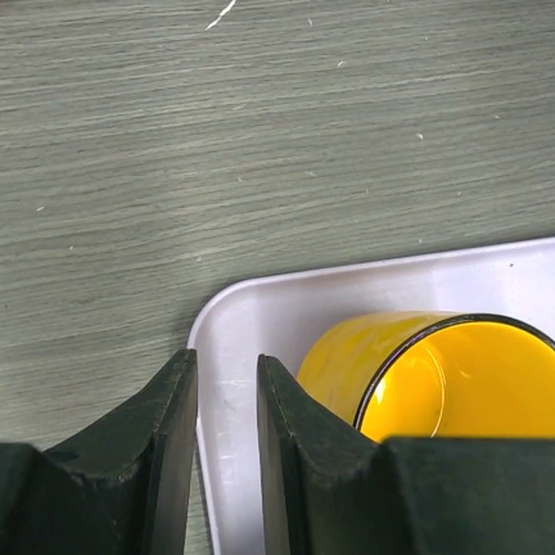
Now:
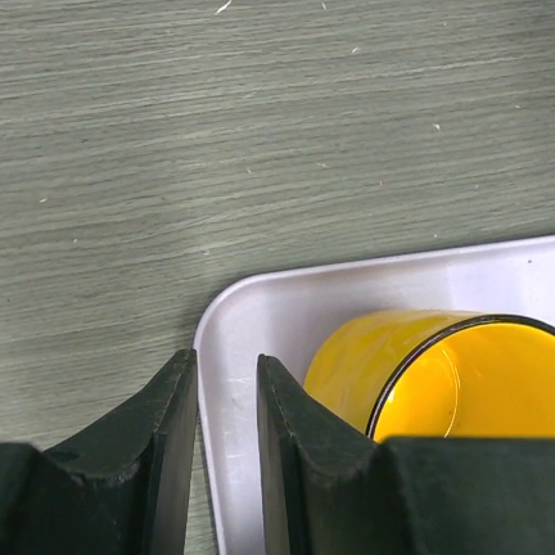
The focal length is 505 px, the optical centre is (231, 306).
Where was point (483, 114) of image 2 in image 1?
[464, 124]
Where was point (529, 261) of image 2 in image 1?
[511, 264]
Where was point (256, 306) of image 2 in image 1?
[248, 310]
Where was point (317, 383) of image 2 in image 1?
[307, 384]
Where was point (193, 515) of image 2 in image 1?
[189, 516]
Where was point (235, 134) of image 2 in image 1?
[226, 144]
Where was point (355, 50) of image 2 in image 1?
[340, 64]
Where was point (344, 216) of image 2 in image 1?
[332, 222]
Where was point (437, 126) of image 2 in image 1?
[420, 136]
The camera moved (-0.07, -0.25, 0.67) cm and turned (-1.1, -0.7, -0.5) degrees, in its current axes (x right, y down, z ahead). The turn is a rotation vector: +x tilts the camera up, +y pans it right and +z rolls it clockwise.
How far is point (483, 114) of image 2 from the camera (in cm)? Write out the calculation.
Match in image 1: (464, 124)
Lens distortion: small
Without the rotation = (464, 124) rotated by (1.1, 0.7, 0.5) degrees = (475, 114)
Disparity in x = 475 - 483 = -8 px, too small to triangulate
Estimated depth ~ 24.6 cm
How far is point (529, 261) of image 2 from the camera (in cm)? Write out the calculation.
Match in image 1: (511, 264)
Lens distortion: small
Without the rotation = (511, 264) rotated by (1.1, 0.7, 0.5) degrees = (520, 256)
Disparity in x = 520 - 529 = -9 px, too small to triangulate
Estimated depth ~ 24.9 cm
